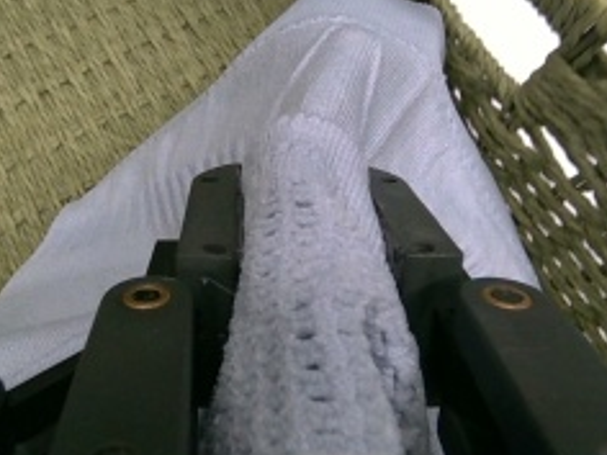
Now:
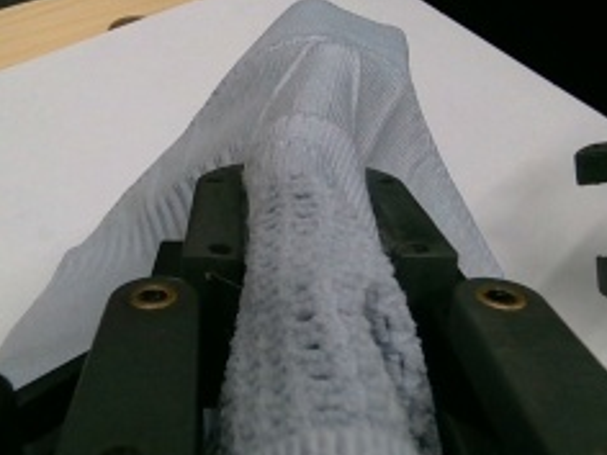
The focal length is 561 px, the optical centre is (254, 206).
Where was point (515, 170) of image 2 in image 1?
out of view
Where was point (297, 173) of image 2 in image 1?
moved
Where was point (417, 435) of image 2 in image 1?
on the gripper
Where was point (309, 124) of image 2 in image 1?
moved
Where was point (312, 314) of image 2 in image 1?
moved
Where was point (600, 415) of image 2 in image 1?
on the gripper
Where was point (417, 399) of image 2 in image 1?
on the gripper
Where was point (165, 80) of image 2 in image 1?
out of view
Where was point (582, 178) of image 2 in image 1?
out of view
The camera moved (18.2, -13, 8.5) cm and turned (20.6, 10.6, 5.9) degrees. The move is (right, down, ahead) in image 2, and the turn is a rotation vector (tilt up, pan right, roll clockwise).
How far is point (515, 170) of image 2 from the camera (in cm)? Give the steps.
In image 1: out of view, so can't triangulate
Depth ~ 40.6 cm
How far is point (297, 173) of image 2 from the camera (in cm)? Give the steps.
In image 1: it moved, so can't triangulate
Depth ~ 9.5 cm
